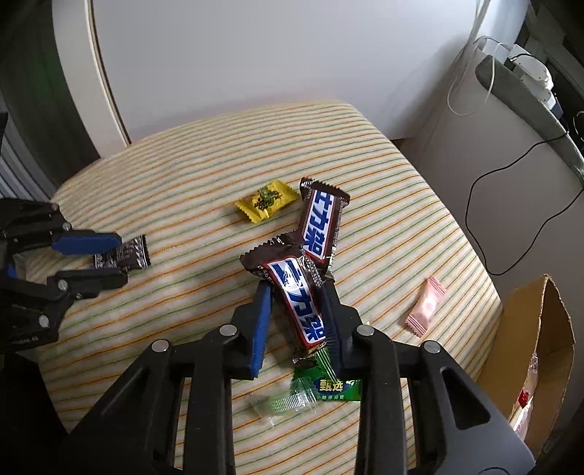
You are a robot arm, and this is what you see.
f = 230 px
[request] green packet visible?
[reply] Yes
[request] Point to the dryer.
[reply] Dryer not visible
[request] At which pixel can you see the pink candy, and how far away, in inches?
[reply] 425,304, 6 inches
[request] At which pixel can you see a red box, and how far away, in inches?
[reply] No red box in this image
